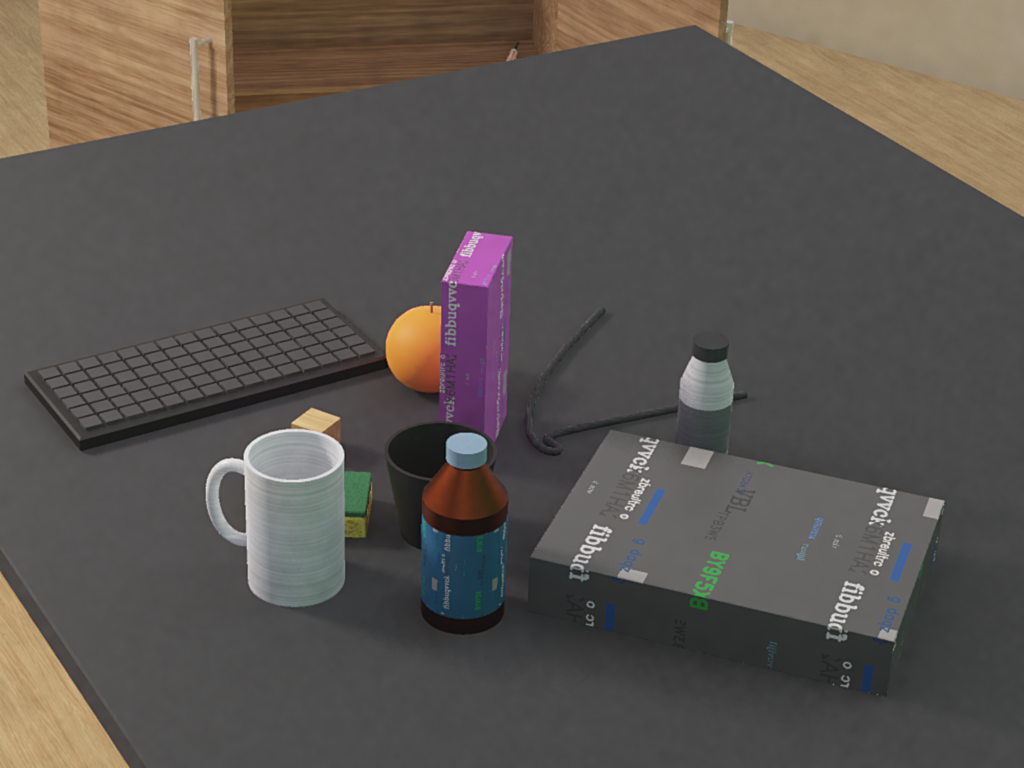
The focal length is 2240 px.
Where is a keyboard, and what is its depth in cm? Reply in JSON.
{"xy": [203, 373], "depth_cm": 200.2}
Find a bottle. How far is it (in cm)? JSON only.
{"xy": [464, 541], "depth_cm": 166.1}
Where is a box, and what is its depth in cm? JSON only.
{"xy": [476, 333], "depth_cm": 184.1}
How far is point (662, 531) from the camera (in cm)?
174.2
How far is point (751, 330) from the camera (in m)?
2.137
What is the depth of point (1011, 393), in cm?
204.9
